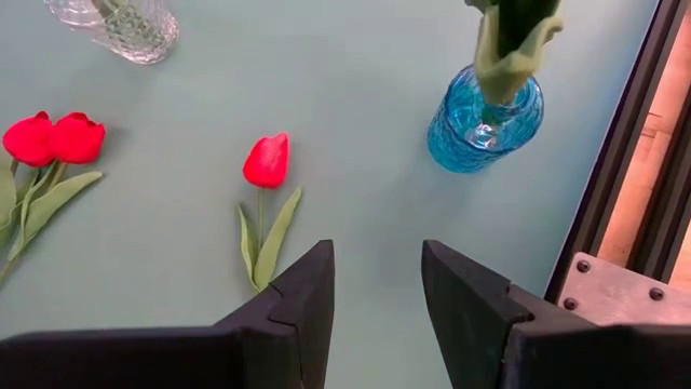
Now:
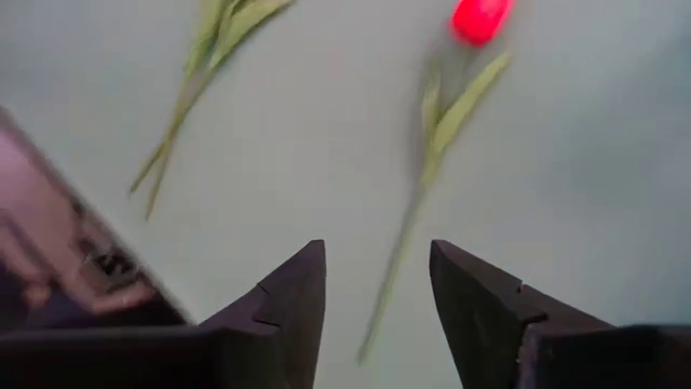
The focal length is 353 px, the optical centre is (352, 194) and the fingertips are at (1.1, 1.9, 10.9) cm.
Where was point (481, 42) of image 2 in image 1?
[275, 186]
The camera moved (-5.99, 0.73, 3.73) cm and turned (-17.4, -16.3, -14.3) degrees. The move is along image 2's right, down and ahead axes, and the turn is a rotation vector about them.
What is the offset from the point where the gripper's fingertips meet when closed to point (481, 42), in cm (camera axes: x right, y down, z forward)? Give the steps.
In image 1: (275, 186)
Lens distortion: small
Without the rotation = (275, 186) rotated by (17.4, 16.3, 14.3) degrees = (393, 69)
Parallax in x = 393 - 481 = -88 px
Pixels from centre = 393 - 352 = 41 px
Depth = (focal length * move right - pixels from centre * move ahead) / parallax = (353 * (-5.99) - 41 * 3.73) / (-88) = (-2114.47 - 152.93) / (-88) = -2267.4 / (-88) = 25.8 cm
Right of the camera = (x - centre x) * depth / focal length = (481 - 352) * 25.8 / 353 = 9.4 cm
Down from the camera = (y - centre y) * depth / focal length = (42 - 194) * 25.8 / 353 = -11.1 cm
Offset = (right, down, depth) - fingertips = (9.4, -11.1, 25.8) - (1.1, 1.9, 10.9) = (8.3, -13.0, 14.9) cm
Would the fingertips close on that exact spot? no
